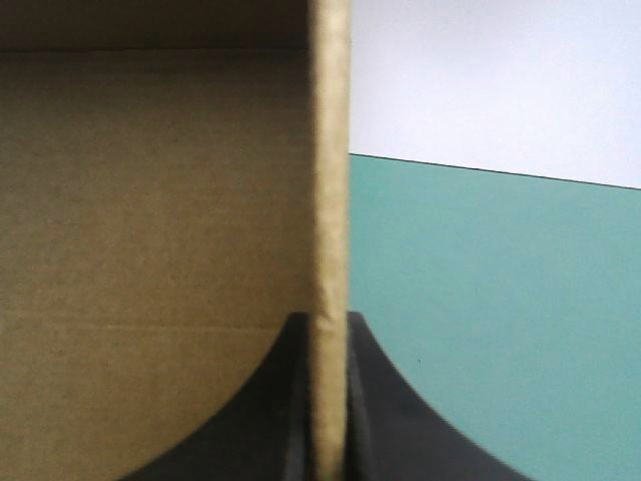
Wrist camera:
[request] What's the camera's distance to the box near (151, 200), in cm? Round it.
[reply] Approximately 17 centimetres.
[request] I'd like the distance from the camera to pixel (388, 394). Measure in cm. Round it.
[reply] About 8 centimetres from the camera.
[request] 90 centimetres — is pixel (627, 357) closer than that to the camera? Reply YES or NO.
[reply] YES.
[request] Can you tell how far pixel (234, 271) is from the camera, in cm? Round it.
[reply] Its depth is about 17 centimetres.
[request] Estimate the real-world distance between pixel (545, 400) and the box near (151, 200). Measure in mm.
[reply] Approximately 369 millimetres.
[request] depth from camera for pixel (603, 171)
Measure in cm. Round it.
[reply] 50 centimetres, roughly.
